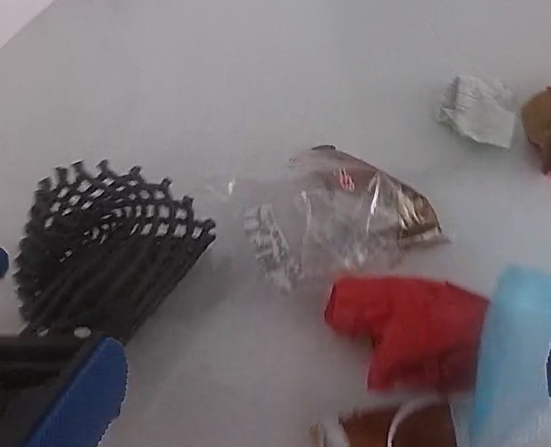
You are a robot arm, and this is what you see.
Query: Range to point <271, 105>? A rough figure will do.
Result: 0.34 m or so.
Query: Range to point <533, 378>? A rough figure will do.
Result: 0.15 m or so.
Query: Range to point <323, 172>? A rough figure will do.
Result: 0.24 m or so.
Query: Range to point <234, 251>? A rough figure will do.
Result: 0.29 m or so.
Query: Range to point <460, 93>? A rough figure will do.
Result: 0.28 m or so.
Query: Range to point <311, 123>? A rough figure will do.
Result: 0.33 m or so.
